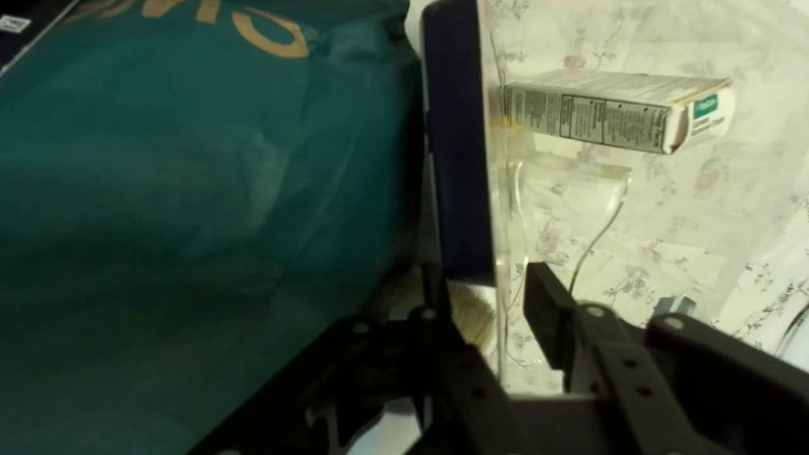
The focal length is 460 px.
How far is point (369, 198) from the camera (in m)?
0.146
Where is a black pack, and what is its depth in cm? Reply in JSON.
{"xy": [458, 139], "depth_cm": 14.6}
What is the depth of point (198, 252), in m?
0.113
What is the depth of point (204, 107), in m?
0.117
